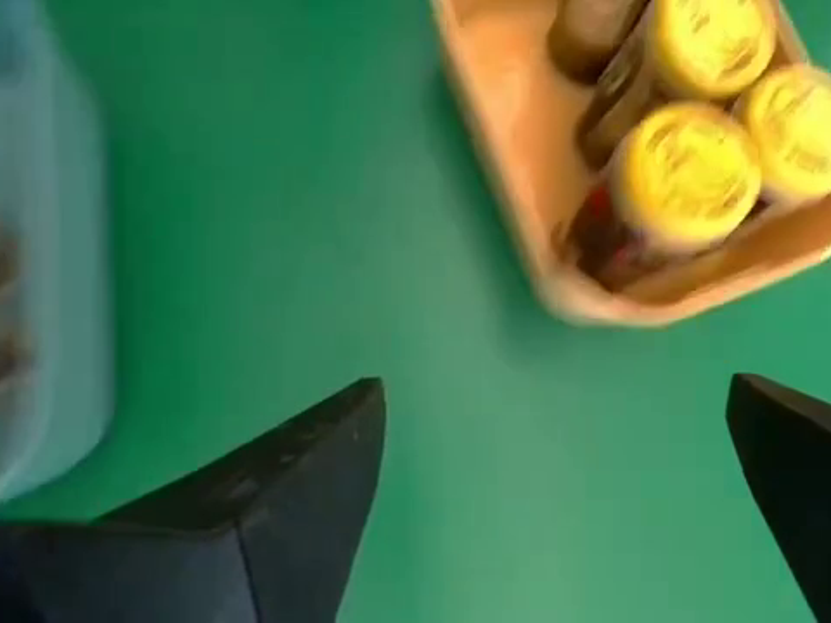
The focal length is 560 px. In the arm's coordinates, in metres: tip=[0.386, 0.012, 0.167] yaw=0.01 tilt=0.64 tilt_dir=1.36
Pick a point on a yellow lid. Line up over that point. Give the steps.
Yellow lid: pixel (800, 109)
Spot straight below the gripper: (465, 438)
Gap right in the image ~ 0.110 m
Gap up in the image ~ 0.114 m
Image right, in the arm's axes = (cos(yaw), sin(yaw)) = (cos(0.01), sin(0.01)) = (1.000, 0.010)
Image up, in the arm's axes = (-sin(yaw), cos(yaw)) = (-0.010, 1.000)
Move = gap right * image right + gap up * image up = 0.110 * (1.000, 0.010) + 0.114 * (-0.010, 1.000) = (0.109, 0.115) m
Goal = tip + move = (0.386, 0.012) + (0.109, 0.115) = (0.495, 0.127) m
Length of the move = sqrt(0.109**2 + 0.115**2) = 0.158 m
Lined up before moving (within 0.02 m)? 0.158 >= 0.02, so no
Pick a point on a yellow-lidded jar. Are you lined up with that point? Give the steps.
Yellow-lidded jar: pixel (696, 52)
Spot straight below the gripper: (465, 438)
Gap right in the image ~ 0.074 m
Gap up in the image ~ 0.138 m
Image right, in the arm's axes = (cos(yaw), sin(yaw)) = (cos(0.01), sin(0.01)) = (1.000, 0.010)
Image up, in the arm's axes = (-sin(yaw), cos(yaw)) = (-0.010, 1.000)
Move = gap right * image right + gap up * image up = 0.074 * (1.000, 0.010) + 0.138 * (-0.010, 1.000) = (0.073, 0.139) m
Goal = tip + move = (0.386, 0.012) + (0.073, 0.139) = (0.459, 0.151) m
Length of the move = sqrt(0.073**2 + 0.139**2) = 0.157 m
Lined up (within 0.02 m)? 0.157 >= 0.02, so no
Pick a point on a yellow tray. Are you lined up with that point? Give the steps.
Yellow tray: pixel (523, 104)
Spot straight below the gripper: (465, 438)
Gap right in the image ~ 0.028 m
Gap up in the image ~ 0.178 m
Image right, in the arm's axes = (cos(yaw), sin(yaw)) = (cos(0.01), sin(0.01)) = (1.000, 0.010)
Image up, in the arm's axes = (-sin(yaw), cos(yaw)) = (-0.010, 1.000)
Move = gap right * image right + gap up * image up = 0.028 * (1.000, 0.010) + 0.178 * (-0.010, 1.000) = (0.026, 0.178) m
Goal = tip + move = (0.386, 0.012) + (0.026, 0.178) = (0.412, 0.190) m
Length of the move = sqrt(0.026**2 + 0.178**2) = 0.180 m
Lined up (within 0.02 m)? 0.180 >= 0.02, so no
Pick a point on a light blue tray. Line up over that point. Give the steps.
Light blue tray: pixel (49, 407)
Spot straight below the gripper: (465, 438)
Gap right in the image ~ -0.139 m
Gap up in the image ~ 0.005 m
Image right, in the arm's axes = (cos(yaw), sin(yaw)) = (cos(0.01), sin(0.01)) = (1.000, 0.010)
Image up, in the arm's axes = (-sin(yaw), cos(yaw)) = (-0.010, 1.000)
Move = gap right * image right + gap up * image up = -0.139 * (1.000, 0.010) + 0.005 * (-0.010, 1.000) = (-0.139, 0.004) m
Goal = tip + move = (0.386, 0.012) + (-0.139, 0.004) = (0.247, 0.016) m
Length of the move = sqrt((-0.139)**2 + 0.004**2) = 0.139 m
Lined up before moving (within 0.02 m)? 0.139 >= 0.02, so no
